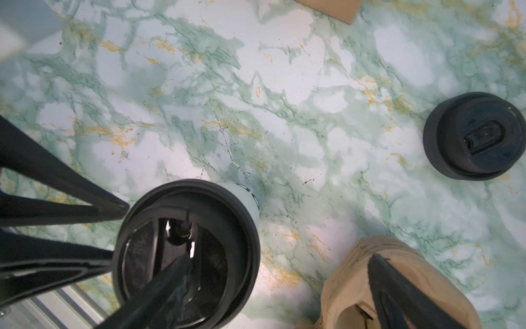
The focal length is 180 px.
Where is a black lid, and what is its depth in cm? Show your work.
Location: (475, 126)
Edges: (474, 92), (474, 179)
Apparent size = 179 − 92 = 87 px
Physical size ≈ 9.0 cm
Distance from the camera = focal length × physical size / apparent size = 180 × 9.0 / 87 = 18.6 cm
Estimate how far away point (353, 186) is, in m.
0.220
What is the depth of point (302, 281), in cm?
22.0
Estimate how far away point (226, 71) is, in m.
0.225
